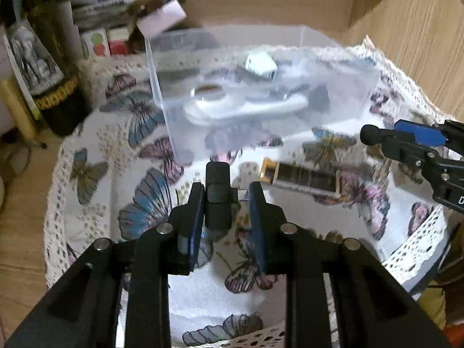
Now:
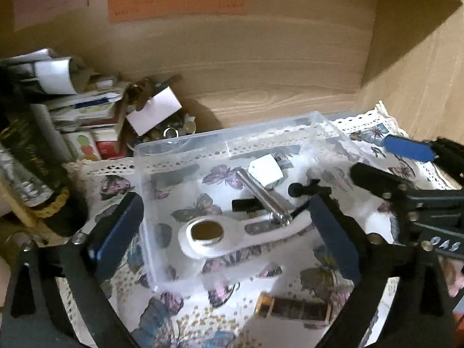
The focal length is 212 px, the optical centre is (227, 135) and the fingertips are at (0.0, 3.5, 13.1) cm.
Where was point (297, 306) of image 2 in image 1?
[303, 171]
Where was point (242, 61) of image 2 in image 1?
out of view
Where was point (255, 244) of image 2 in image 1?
[255, 114]
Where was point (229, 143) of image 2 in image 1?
[228, 51]
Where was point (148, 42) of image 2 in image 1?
out of view
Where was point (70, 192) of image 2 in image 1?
[78, 83]
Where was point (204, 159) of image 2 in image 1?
[205, 64]
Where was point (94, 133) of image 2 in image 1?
[108, 33]
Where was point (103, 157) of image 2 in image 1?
[113, 56]
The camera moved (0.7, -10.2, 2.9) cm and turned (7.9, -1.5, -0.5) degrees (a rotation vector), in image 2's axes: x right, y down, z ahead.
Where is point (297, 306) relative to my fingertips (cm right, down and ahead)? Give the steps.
Match in image 1: (303, 171)
Lens distortion: too large to triangulate
Depth by eye ≈ 14.2 cm
Right of the camera ≈ 6.5 cm
Down from the camera ≈ 15.9 cm
From the fingertips = (right, down, depth) - fingertips = (6.5, 15.9, 14.2) - (0.0, 3.5, 13.1) = (6.5, 12.4, 1.1) cm
Between the fingers? no
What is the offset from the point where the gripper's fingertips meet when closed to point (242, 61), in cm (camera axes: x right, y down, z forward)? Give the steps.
Match in image 1: out of view, so can't triangulate
Depth by eye ≈ 33.3 cm
Right of the camera ≈ 2.5 cm
Down from the camera ≈ -12.2 cm
From the fingertips = (right, down, depth) - fingertips = (2.5, -12.2, 33.3) - (0.0, 3.5, 13.1) = (2.5, -15.7, 20.2) cm
Between the fingers? no
